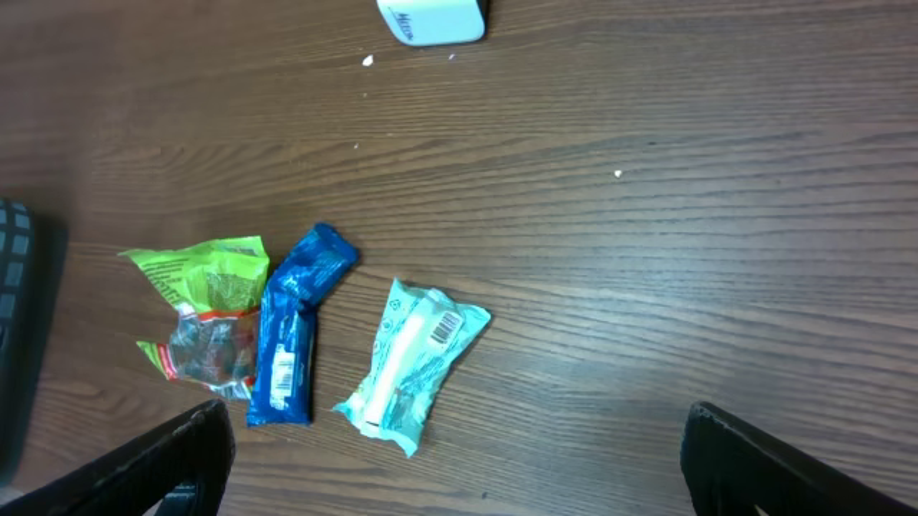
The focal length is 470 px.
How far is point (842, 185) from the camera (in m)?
0.298
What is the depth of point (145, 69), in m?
0.593
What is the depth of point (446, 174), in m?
0.406
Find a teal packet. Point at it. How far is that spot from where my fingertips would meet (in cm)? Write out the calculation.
Where the fingertips would meet: at (453, 426), depth ≈ 9.5 cm
Teal packet: at (432, 327), depth ≈ 35.0 cm
Ahead = object depth - fingertip depth = 35.0 - 9.5 = 25.5 cm
Right of the fingertips ≈ -1.6 cm
Down from the fingertips ≈ 1.9 cm
Distance = sqrt(ahead^2 + right^2 + down^2) = sqrt(25.5^2 + (-1.6)^2 + 1.9^2) = 25.6 cm
